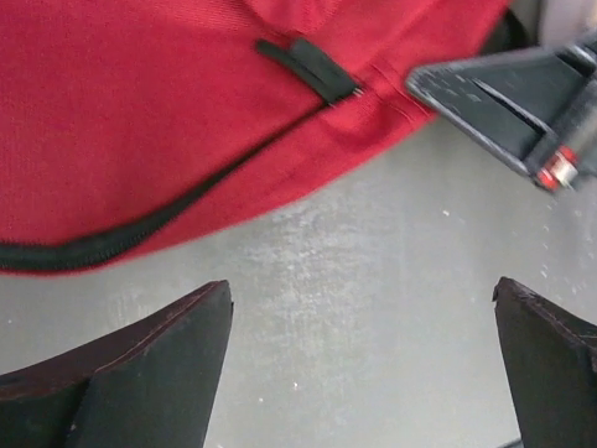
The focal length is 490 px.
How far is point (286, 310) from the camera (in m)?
0.27
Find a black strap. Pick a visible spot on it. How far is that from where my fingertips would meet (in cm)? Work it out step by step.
Where the fingertips would meet: at (361, 293), depth ≈ 14.9 cm
Black strap: at (306, 60), depth ≈ 23.3 cm
Ahead = object depth - fingertip depth = 23.3 - 14.9 = 8.4 cm
Right of the fingertips ≈ -2.6 cm
Down from the fingertips ≈ -10.2 cm
Distance = sqrt(ahead^2 + right^2 + down^2) = sqrt(8.4^2 + (-2.6)^2 + (-10.2)^2) = 13.5 cm
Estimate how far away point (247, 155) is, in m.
0.24
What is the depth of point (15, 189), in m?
0.20
